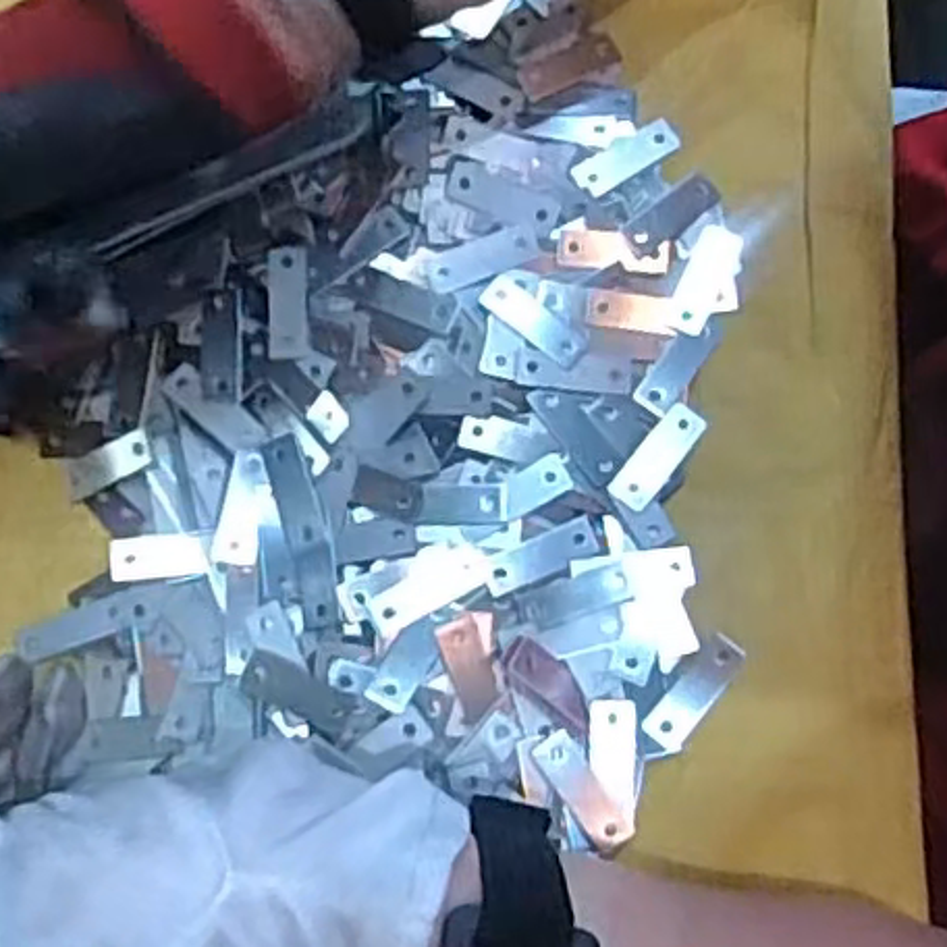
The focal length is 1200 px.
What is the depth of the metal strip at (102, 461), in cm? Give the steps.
Edges: (69, 483), (150, 446)
Actual size ≈ 2.7 cm
Size in pixels = sqrt((150 - 69)^2 + (483 - 446)^2) = 89 px
Distance = focal length * actual size / size in pixels = 1200 * 2.7 / 89 = 36.4 cm
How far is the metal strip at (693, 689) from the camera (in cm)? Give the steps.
Edges: (731, 640), (645, 755)
Actual size ≈ 4.1 cm
Size in pixels = sqrt((731 - 645)^2 + (755 - 640)^2) = 144 px
Distance = focal length * actual size / size in pixels = 1200 * 4.1 / 144 = 34.2 cm
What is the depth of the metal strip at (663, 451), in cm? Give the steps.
Edges: (694, 410), (622, 504)
Actual size ≈ 3.6 cm
Size in pixels = sqrt((694 - 622)^2 + (504 - 410)^2) = 118 px
Distance = focal length * actual size / size in pixels = 1200 * 3.6 / 118 = 36.6 cm
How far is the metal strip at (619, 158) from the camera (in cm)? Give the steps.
Edges: (577, 186), (673, 128)
Actual size ≈ 3.6 cm
Size in pixels = sqrt((673 - 577)^2 + (186 - 128)^2) = 112 px
Distance = focal length * actual size / size in pixels = 1200 * 3.6 / 112 = 38.6 cm
